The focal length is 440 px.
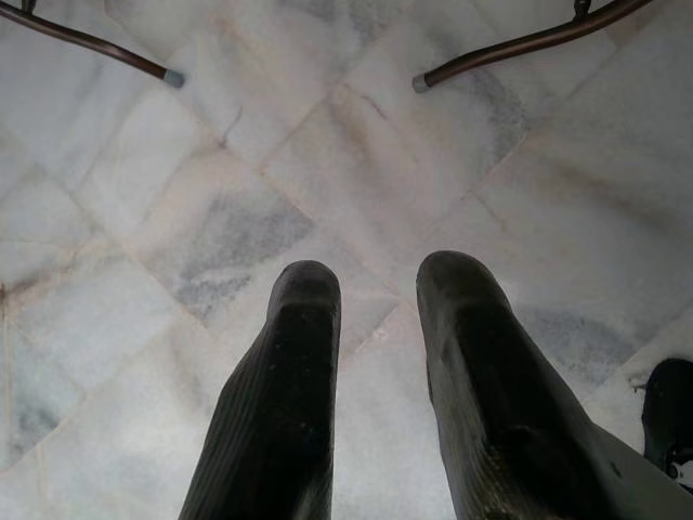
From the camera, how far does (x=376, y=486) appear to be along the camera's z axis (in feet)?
2.122

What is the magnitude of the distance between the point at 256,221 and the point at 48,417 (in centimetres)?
49.5

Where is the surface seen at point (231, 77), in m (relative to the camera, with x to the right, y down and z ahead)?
(-0.202, -0.312, 0.753)

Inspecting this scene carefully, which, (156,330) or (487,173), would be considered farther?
(156,330)

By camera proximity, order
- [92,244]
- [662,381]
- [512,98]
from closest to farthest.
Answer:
[662,381], [512,98], [92,244]

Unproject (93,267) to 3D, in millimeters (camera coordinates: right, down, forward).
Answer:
(-445, 12, 768)

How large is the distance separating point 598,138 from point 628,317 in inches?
10.25

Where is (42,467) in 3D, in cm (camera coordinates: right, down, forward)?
(-51.9, 35.1, 74.8)

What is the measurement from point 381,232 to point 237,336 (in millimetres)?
282

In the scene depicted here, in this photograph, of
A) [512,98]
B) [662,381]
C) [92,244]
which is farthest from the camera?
[92,244]

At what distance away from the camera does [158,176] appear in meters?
0.760

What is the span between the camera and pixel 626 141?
2.074 feet

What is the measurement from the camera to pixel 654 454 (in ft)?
1.892

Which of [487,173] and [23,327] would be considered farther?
[23,327]

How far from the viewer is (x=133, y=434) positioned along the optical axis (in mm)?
724

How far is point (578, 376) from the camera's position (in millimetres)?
613

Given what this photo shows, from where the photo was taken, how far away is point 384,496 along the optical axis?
2.107 ft

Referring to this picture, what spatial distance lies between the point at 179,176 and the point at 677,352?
0.797 meters

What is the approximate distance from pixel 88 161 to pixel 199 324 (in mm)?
372

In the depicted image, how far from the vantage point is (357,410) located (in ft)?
2.171

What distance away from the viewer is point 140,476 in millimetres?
715

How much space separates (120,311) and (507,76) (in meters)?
0.732
